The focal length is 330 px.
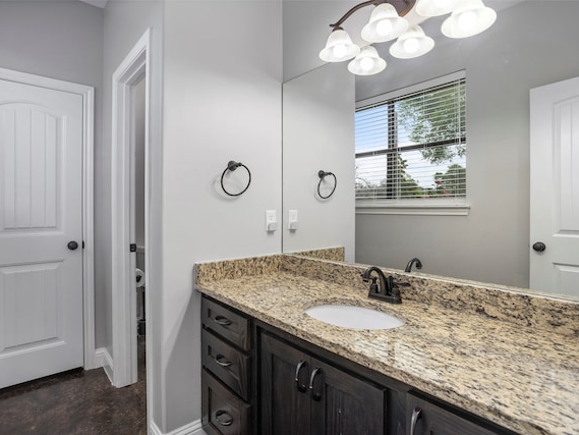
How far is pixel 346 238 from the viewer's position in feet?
5.72

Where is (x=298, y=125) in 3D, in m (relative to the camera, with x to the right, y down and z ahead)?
(0.05, -0.55, 1.99)

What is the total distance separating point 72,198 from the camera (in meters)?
2.39

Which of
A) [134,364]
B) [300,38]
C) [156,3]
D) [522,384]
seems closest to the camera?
[522,384]

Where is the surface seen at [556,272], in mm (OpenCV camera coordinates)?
(874, 180, 1098)

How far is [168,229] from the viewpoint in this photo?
1.55 meters

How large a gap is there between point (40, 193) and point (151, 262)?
4.19ft

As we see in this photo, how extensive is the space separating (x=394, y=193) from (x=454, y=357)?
32.1 inches

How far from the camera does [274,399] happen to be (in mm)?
1253

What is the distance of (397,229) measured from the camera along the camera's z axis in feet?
4.99

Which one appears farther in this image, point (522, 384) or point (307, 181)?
point (307, 181)

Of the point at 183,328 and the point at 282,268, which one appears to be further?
the point at 282,268

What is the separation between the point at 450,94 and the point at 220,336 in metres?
1.43

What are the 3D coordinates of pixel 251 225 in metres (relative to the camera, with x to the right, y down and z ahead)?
(-0.22, 0.05, 1.88)

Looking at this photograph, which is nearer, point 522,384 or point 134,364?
point 522,384

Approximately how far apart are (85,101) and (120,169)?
28.5 inches

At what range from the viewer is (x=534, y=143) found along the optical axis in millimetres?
1107

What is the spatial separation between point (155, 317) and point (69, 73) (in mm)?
1967

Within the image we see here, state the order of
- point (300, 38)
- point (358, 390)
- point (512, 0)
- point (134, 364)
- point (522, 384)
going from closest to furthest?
point (522, 384), point (358, 390), point (512, 0), point (300, 38), point (134, 364)

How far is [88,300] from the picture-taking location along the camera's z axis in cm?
246

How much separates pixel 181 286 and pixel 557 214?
5.00ft

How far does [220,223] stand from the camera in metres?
1.74

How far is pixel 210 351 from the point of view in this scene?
1609 millimetres
